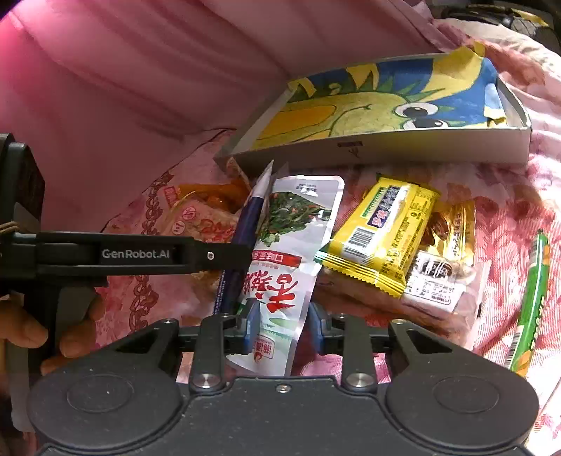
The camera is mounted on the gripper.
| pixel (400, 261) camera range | 13.8 cm |
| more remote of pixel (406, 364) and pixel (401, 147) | Pixel (401, 147) |
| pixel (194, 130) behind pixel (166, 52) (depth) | 12.3 cm |
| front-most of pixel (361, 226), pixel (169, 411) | Pixel (169, 411) |
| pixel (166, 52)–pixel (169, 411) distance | 56.0 cm |
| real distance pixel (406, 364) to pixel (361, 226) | 11.1 cm |
